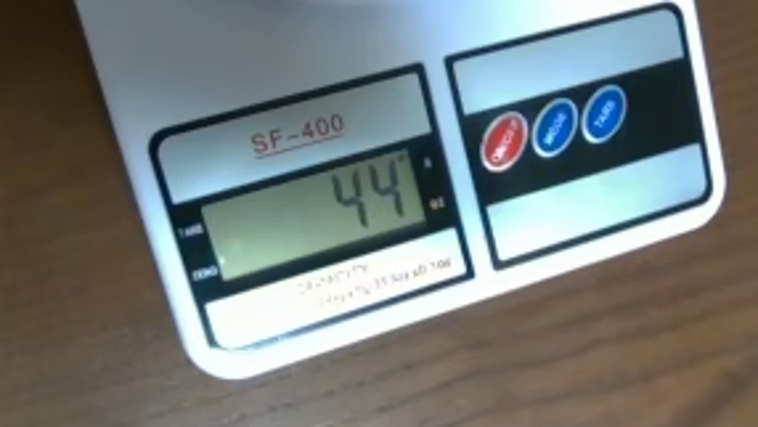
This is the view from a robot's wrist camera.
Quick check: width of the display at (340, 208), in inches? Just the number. 0.7
